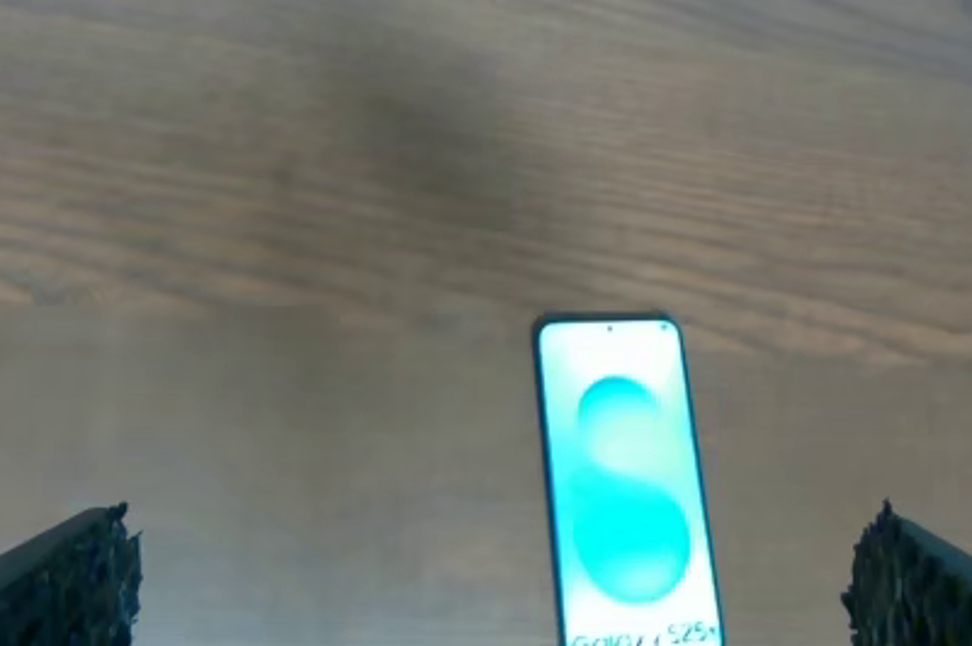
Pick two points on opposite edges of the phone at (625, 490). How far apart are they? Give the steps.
Actual size ≈ 7.3 cm
Opposite edges: (551, 498), (701, 483)
Apparent size = sqrt((701 - 551)^2 + (498 - 483)^2) = 151 px
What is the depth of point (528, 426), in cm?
36.7
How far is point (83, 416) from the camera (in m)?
0.320
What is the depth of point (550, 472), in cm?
35.8
